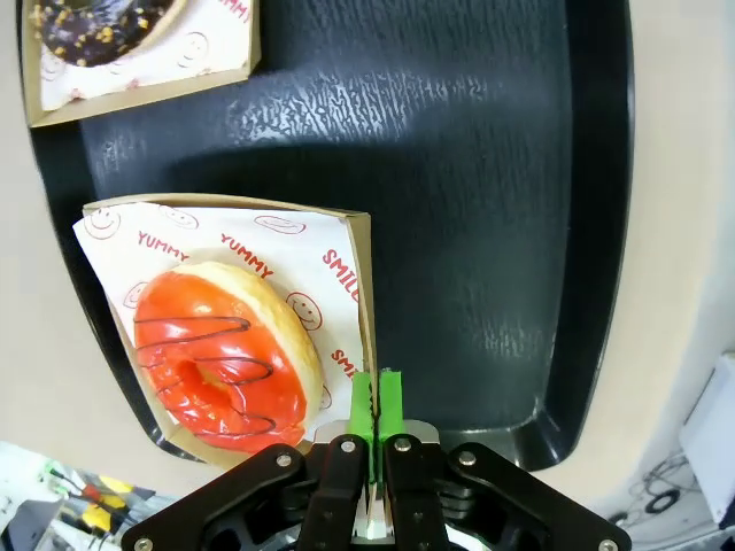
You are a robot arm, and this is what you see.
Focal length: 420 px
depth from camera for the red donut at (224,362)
About 5.7 in.

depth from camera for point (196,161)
About 7.3 in.

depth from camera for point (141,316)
About 5.8 in.

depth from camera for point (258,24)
About 5.8 in.

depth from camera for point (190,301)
About 5.5 in.

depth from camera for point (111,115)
About 7.0 in.

